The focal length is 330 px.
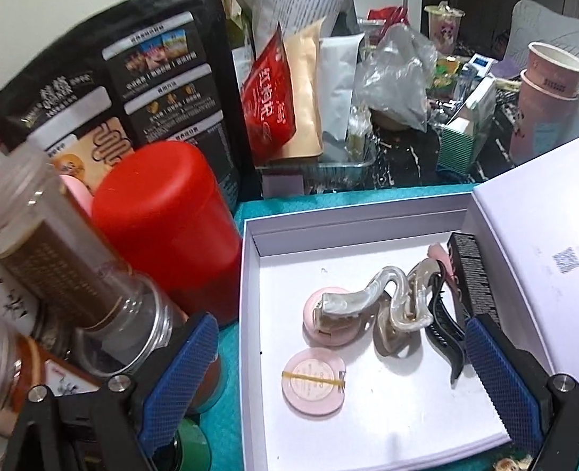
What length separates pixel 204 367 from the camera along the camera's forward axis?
0.344ft

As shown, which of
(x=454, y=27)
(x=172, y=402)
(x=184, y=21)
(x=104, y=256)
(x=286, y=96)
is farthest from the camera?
(x=454, y=27)

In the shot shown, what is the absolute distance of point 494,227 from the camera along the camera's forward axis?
247mm

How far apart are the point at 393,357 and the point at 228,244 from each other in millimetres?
166

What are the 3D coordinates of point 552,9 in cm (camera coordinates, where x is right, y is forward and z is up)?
(152.7, 111.7, 138.0)

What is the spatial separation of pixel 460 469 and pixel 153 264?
0.909 feet

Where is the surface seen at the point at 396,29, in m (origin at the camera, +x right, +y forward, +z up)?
(0.131, 0.350, 0.271)

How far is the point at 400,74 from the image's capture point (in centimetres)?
33.1

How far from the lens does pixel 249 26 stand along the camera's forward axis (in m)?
0.482

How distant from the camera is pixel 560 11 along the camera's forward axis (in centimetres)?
104.9

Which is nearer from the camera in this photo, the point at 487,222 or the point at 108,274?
the point at 108,274

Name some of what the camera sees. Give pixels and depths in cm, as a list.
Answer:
- narrow black carton (473, 271): 25.0 cm
- black bag (149, 85): 25.0 cm
- open white box (255, 341): 26.6 cm
- red canister (164, 223): 20.4 cm

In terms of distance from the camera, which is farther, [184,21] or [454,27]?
[454,27]

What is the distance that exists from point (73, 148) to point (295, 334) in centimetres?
25.7

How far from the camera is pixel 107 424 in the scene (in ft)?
0.193

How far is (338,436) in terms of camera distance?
219 millimetres

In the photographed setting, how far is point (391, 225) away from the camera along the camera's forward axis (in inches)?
12.17

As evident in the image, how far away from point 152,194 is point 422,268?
222 millimetres
